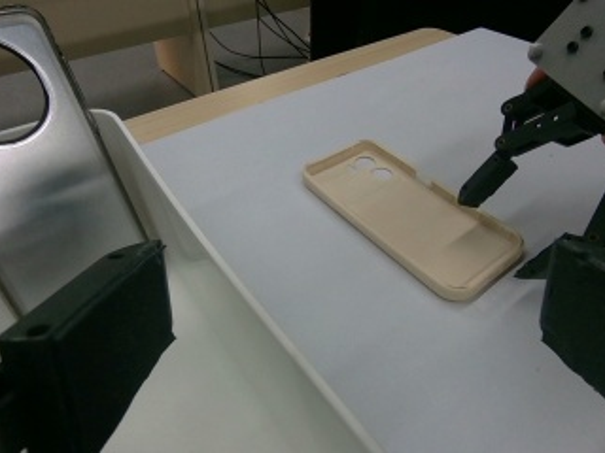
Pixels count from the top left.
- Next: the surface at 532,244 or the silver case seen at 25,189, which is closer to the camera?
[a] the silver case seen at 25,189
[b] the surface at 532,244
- [a] the silver case seen at 25,189
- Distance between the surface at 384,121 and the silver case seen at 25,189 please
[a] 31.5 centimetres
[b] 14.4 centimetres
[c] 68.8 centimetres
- [a] 31.5 centimetres
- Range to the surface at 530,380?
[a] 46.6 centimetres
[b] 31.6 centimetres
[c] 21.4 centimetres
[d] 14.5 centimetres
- [c] 21.4 centimetres
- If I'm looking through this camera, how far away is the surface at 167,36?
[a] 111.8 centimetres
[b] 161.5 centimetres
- [b] 161.5 centimetres
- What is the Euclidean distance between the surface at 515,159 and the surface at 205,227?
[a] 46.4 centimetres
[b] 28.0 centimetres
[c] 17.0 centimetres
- [b] 28.0 centimetres
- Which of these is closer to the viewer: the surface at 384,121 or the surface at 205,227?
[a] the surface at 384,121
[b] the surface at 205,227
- [b] the surface at 205,227
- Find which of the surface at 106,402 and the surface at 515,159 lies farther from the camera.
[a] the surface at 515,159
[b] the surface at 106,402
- [a] the surface at 515,159
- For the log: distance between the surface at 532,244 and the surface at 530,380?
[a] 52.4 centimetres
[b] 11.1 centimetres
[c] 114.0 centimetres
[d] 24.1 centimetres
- [b] 11.1 centimetres
